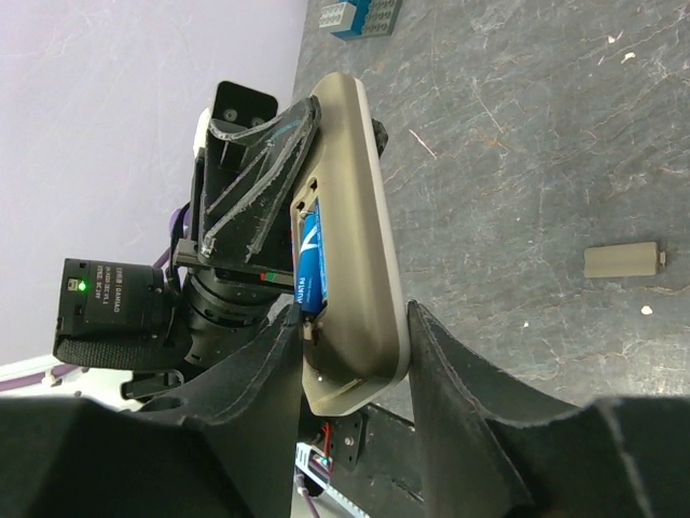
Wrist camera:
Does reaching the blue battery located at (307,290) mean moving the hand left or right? left
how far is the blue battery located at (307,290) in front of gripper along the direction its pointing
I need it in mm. 8
